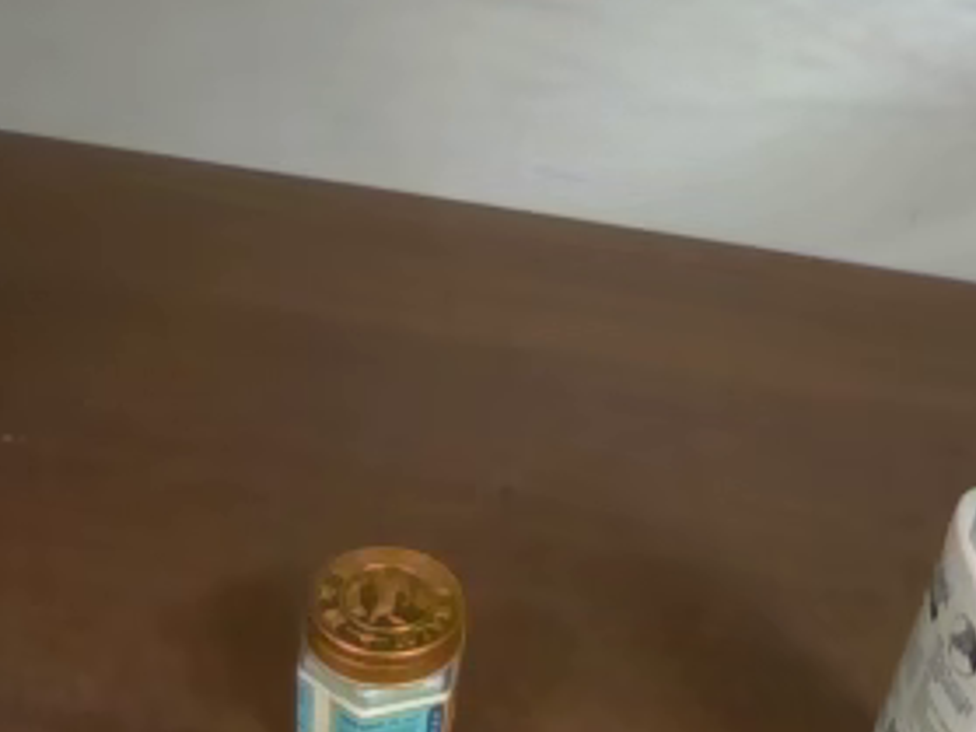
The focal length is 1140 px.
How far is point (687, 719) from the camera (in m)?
0.326
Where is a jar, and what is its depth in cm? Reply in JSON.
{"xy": [386, 618], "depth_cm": 27.6}
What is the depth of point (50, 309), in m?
0.489
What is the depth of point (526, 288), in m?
0.559
